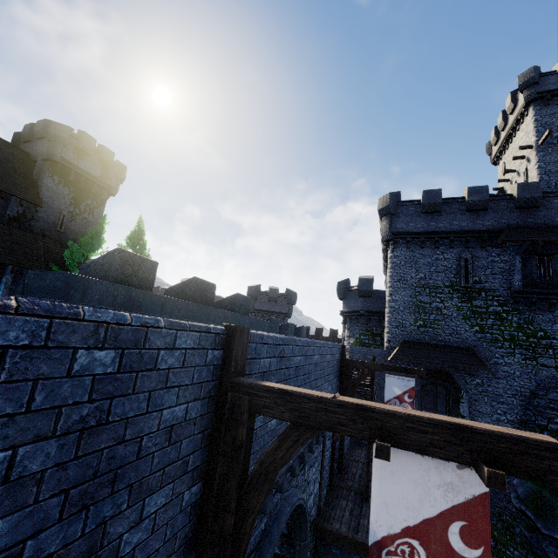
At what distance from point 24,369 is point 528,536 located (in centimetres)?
2299

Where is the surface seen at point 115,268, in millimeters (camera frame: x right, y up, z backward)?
(-4005, 246, -6836)

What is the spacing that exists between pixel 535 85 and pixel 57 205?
47.3m

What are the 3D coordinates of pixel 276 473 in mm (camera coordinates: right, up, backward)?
(-24, -2123, -3039)

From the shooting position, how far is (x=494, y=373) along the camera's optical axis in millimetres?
18562

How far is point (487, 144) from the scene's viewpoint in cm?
3662

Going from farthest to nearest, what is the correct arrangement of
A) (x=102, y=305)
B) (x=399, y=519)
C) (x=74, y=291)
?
(x=102, y=305) → (x=74, y=291) → (x=399, y=519)

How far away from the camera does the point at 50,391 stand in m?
1.77

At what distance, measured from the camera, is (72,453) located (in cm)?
191

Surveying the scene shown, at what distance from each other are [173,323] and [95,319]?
0.82 meters

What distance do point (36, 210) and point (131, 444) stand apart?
3130 centimetres

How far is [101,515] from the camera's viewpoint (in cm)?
212

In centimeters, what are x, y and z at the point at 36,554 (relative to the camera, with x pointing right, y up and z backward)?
(-151, -171, -173)

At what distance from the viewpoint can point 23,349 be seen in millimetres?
1632

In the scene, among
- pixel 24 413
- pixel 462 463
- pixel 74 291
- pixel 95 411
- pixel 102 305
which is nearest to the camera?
pixel 24 413

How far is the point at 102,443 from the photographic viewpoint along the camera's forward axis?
2109mm

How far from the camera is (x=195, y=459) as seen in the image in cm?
315

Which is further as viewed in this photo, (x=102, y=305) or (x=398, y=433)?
(x=102, y=305)

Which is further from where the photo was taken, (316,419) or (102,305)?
(102,305)

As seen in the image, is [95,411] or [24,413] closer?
[24,413]

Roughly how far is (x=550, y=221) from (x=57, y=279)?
26913mm

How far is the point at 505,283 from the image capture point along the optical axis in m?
19.5

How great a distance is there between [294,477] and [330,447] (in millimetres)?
6283
